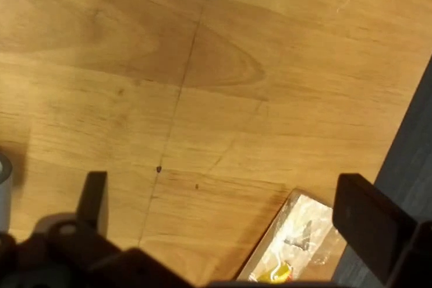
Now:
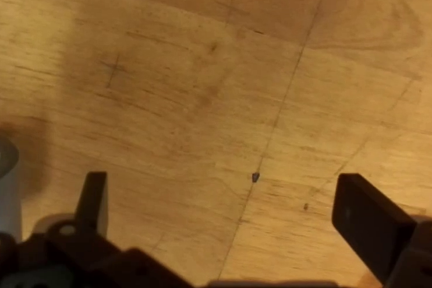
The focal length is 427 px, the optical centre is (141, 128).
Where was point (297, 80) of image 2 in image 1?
[180, 107]
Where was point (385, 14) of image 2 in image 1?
[235, 62]
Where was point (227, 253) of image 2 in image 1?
[145, 218]
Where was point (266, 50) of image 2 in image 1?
[156, 90]
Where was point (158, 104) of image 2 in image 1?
[88, 128]
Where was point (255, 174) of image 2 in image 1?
[159, 167]
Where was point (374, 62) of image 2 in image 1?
[232, 92]
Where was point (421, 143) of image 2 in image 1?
[274, 141]
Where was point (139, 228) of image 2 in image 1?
hidden
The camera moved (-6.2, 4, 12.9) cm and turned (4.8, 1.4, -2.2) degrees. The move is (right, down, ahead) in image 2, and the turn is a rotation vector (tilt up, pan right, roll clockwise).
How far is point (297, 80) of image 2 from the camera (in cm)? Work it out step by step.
Same point in image 1: (180, 107)
Lens distortion: small
Corrected for the turn = (180, 107) rotated by (-4.8, -1.4, 2.2) degrees = (170, 144)
Parallax in x = 170 − 297 = -127 px
Pixels from centre = 170 − 141 = 29 px
Depth = (focal length × move right − pixels from centre × move ahead) / parallax = (427 × (-6.2) − 29 × 12.9) / (-127) = (-2647.4 − 374.1) / (-127) = -3021.5 / (-127) = 23.8 cm
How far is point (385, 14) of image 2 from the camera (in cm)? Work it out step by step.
Same point in image 1: (235, 62)
Lens distortion: small
Corrected for the turn = (235, 62) rotated by (-4.8, -1.4, 2.2) degrees = (225, 102)
Parallax in x = 225 − 385 = -160 px
Pixels from centre = 225 − 141 = 84 px
Depth = (focal length × move right − pixels from centre × move ahead) / parallax = (427 × (-6.2) − 84 × 12.9) / (-160) = (-2647.4 − 1083.6) / (-160) = -3731 / (-160) = 23.3 cm
